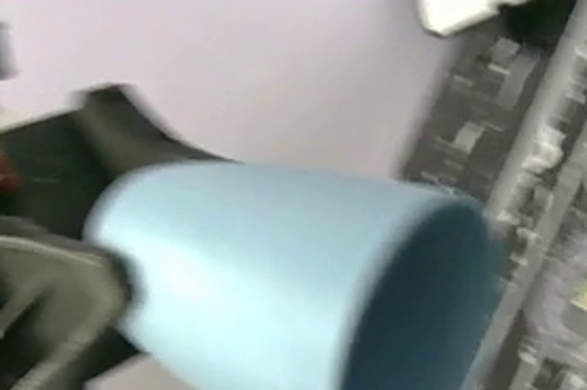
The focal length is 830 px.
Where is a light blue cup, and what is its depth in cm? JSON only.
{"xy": [321, 299], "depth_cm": 18.3}
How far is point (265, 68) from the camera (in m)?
0.831
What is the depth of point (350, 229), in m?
0.189
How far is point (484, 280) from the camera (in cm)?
22.5
